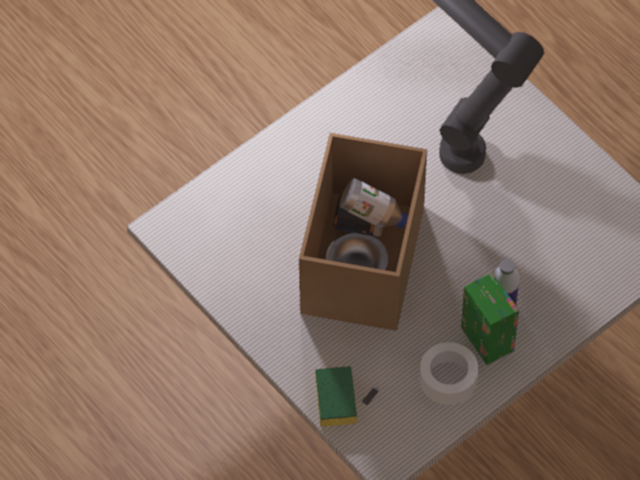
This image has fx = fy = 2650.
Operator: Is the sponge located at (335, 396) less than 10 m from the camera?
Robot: Yes
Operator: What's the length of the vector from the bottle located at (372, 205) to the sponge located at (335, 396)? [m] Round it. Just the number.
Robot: 0.4
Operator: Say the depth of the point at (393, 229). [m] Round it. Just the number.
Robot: 5.5
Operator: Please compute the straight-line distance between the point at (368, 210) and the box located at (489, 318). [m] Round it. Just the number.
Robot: 0.3
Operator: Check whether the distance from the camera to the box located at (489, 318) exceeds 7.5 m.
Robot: No
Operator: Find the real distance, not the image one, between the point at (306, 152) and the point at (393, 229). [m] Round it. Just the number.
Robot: 0.3
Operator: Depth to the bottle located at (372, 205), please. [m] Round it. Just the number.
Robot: 5.3
